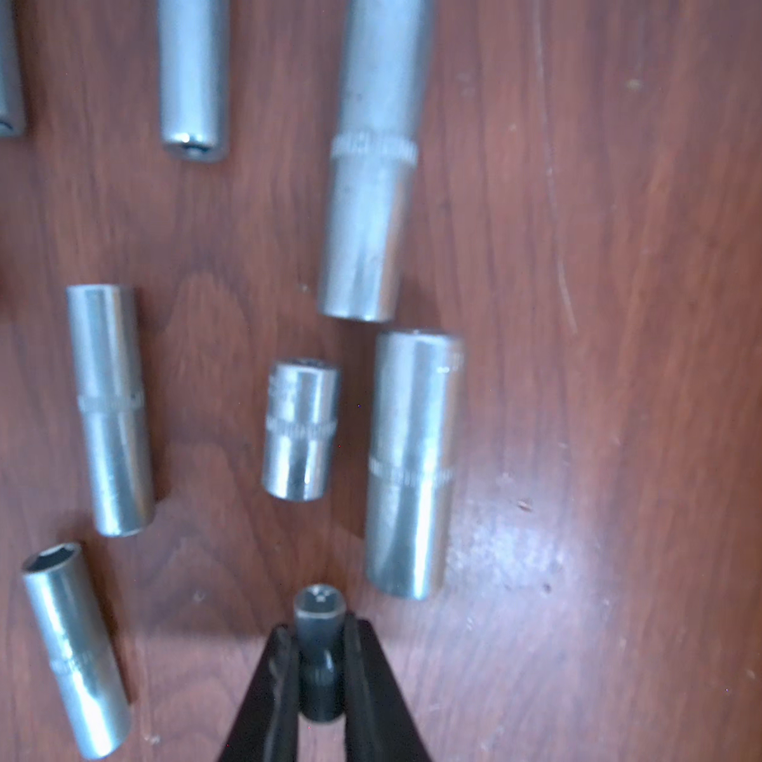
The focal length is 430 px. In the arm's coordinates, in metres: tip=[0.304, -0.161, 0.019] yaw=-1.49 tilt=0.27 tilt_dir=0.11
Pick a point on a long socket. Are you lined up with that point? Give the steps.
Long socket: pixel (420, 358)
Where the gripper would land: (327, 626)
Gap right in the picture ≈ 0.017 m
Gap up in the picture ≈ 0.058 m
Picture right, in the arm's axes = (cos(yaw), sin(yaw)) = (cos(-1.49), sin(-1.49)) = (0.081, -0.997)
Picture up, in the arm's axes = (-sin(yaw), cos(yaw)) = (0.997, 0.081)
Move = gap right × picture right + gap up × picture up = 0.017 × (0.081, -0.997) + 0.058 × (0.997, 0.081) = (0.059, -0.012) m
Goal = tip + move = (0.304, -0.161) + (0.059, -0.012) = (0.363, -0.173) m
Length of the move = √(0.059² + (-0.012)²) = 0.060 m
Lined up (within 0.02 m)? 0.060 ≥ 0.02, so no
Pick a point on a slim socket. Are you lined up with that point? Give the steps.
Slim socket: pixel (102, 326)
Where the gripper would land: (327, 626)
Gap right in the picture ≈ -0.043 m
Gap up in the picture ≈ 0.063 m
Picture right, in the arm's axes = (cos(yaw), sin(yaw)) = (cos(-1.49), sin(-1.49)) = (0.081, -0.997)
Picture up, in the arm's axes = (-sin(yaw), cos(yaw)) = (0.997, 0.081)
Move = gap right × picture right + gap up × picture up = -0.043 × (0.081, -0.997) + 0.063 × (0.997, 0.081) = (0.059, 0.048) m
Goal = tip + move = (0.304, -0.161) + (0.059, 0.048) = (0.363, -0.113) m
Length of the move = √(0.059² + 0.048²) = 0.076 m
Lined up (within 0.02 m)? 0.076 ≥ 0.02, so no
